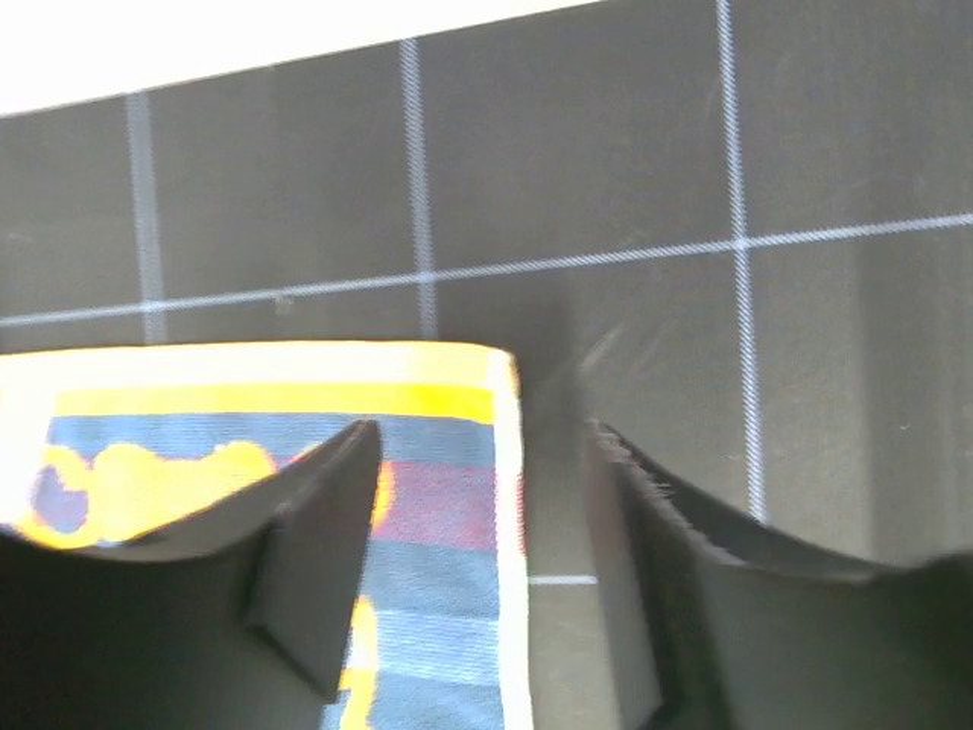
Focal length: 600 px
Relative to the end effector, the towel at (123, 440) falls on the left.
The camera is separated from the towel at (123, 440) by 225 mm.
